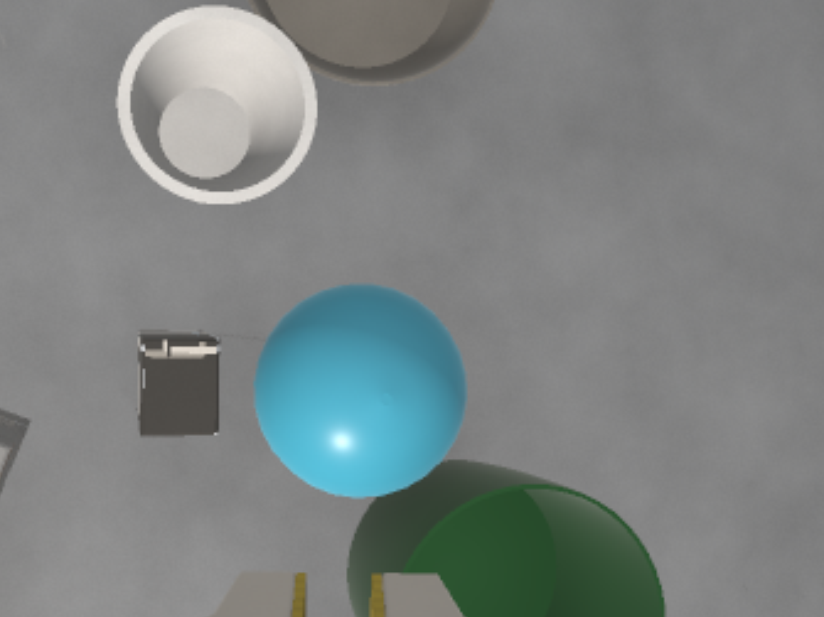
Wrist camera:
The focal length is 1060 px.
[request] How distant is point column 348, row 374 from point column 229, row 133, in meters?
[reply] 0.102
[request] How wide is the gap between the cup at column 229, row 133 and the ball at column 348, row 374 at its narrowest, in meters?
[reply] 0.037
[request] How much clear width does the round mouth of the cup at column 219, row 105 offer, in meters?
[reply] 0.050
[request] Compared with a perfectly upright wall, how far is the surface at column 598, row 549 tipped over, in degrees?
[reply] 3
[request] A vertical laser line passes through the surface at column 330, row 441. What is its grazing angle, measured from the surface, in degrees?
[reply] 54
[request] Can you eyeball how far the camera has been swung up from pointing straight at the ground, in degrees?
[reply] 15
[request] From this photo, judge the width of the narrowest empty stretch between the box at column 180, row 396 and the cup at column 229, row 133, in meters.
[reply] 0.038
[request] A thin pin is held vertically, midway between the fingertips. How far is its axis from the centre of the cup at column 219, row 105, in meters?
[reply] 0.099
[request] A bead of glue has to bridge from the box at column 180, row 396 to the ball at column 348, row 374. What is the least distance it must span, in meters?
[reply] 0.014
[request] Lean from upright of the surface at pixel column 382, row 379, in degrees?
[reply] 81
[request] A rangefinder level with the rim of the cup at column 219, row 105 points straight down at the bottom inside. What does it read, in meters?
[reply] 0.053
